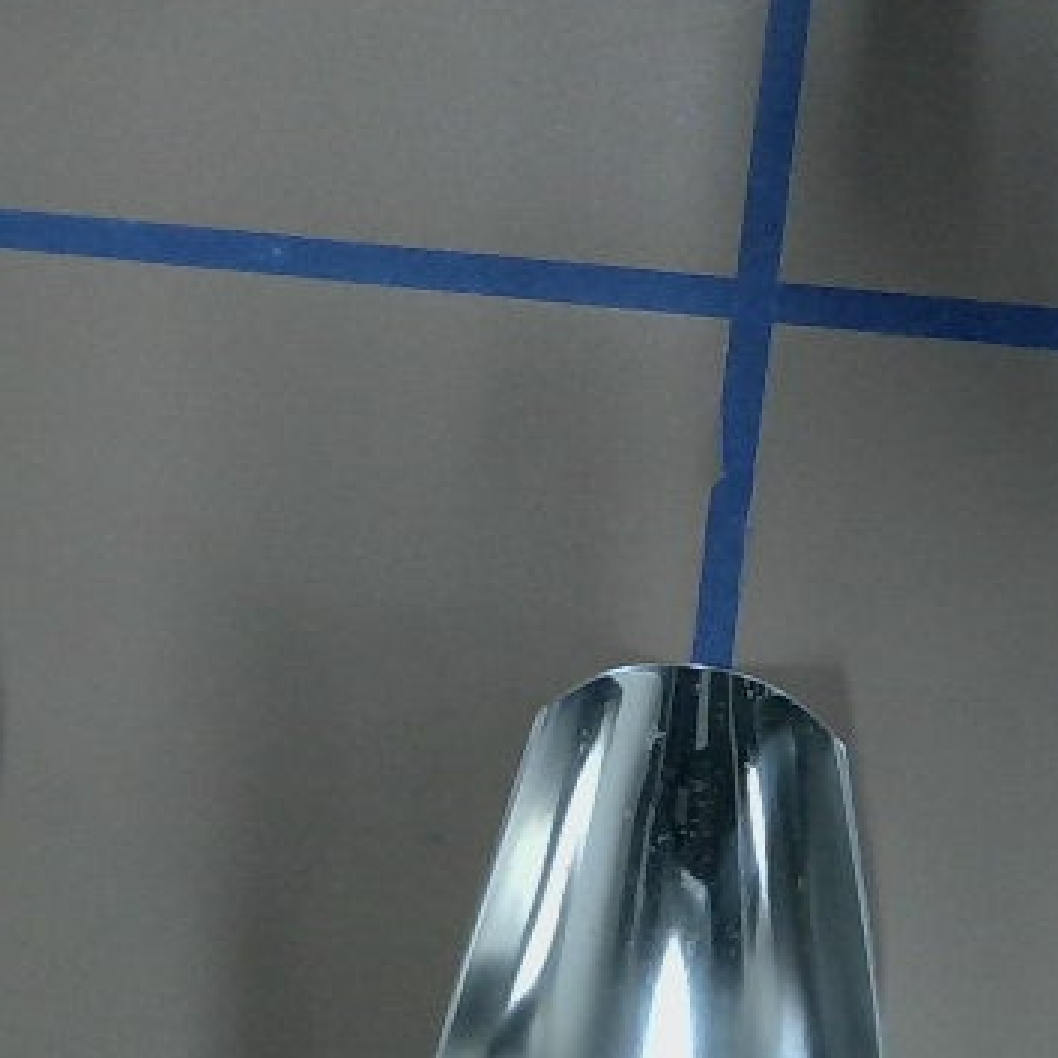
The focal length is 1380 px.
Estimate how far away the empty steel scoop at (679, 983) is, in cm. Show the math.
Real span ≈ 9.3 cm
Endpoints: (458, 983), (874, 983)
Span in pixels = 874 − 458 = 416 px
Depth = focal length × real span ÷ span in pixels = 1380 × 9.3 ÷ 416 = 30.9 cm
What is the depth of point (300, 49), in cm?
34.7
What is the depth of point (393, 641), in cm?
34.2
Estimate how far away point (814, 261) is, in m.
0.336
